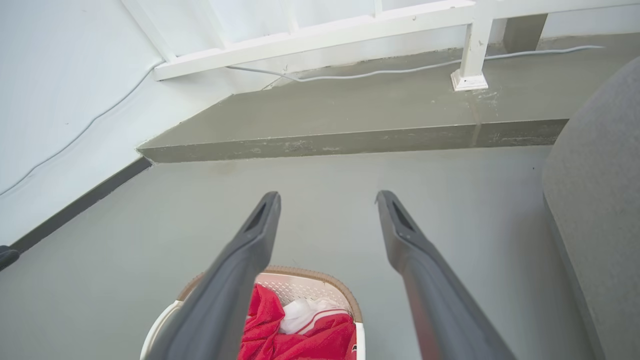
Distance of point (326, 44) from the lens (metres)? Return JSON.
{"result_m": 0.565}

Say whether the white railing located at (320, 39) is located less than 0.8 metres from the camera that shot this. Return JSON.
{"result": true}

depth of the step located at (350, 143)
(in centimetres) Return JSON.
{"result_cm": 62.4}

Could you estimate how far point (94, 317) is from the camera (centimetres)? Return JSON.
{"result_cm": 55.4}

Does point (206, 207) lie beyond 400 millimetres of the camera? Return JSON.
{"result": true}

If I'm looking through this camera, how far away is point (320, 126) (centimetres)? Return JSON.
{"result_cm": 64.3}

